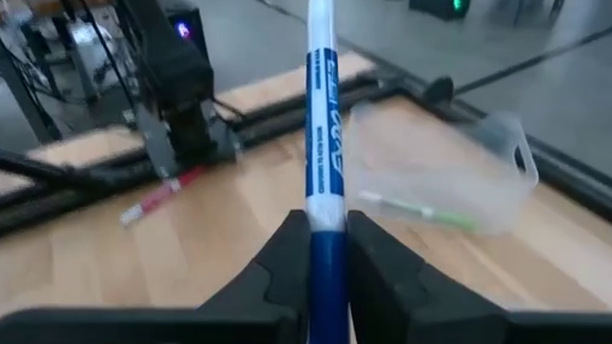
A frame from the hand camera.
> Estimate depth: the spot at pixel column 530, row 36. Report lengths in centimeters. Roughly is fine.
Close to 295 centimeters.
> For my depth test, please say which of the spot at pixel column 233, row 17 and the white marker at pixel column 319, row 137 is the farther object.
The spot at pixel column 233, row 17, by depth.
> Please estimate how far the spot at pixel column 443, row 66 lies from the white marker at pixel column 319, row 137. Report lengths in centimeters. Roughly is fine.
It comes to 278 centimeters.
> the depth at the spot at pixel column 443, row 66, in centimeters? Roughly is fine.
264 centimeters from the camera.
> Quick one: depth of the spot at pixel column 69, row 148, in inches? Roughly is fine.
Depth: 25 inches.
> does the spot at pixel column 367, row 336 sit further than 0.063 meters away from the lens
yes
